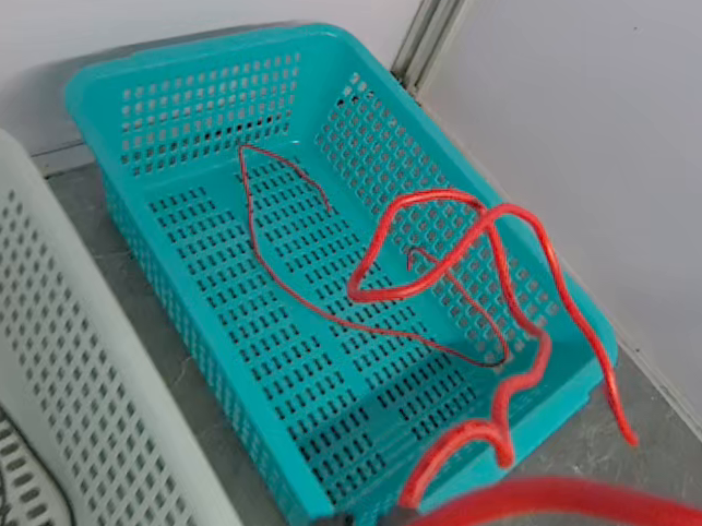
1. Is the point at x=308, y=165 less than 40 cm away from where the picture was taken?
Nope.
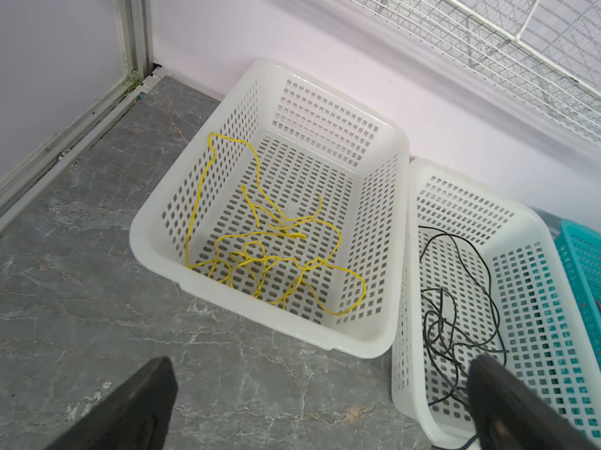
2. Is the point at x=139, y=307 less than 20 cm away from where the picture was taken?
Nope.
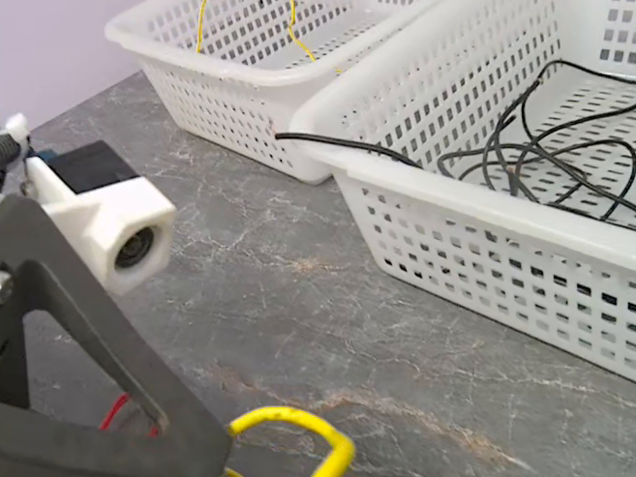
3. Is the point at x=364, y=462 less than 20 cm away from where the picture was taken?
Nope.
